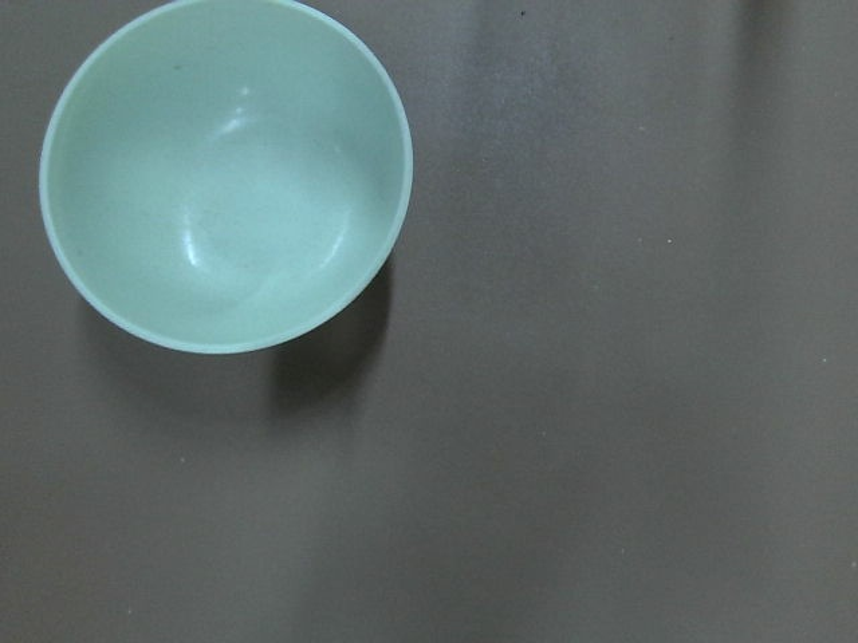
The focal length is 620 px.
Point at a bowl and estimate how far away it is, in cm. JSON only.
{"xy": [224, 173], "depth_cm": 27.5}
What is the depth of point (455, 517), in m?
0.259
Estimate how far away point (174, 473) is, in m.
0.263
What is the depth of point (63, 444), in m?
0.266
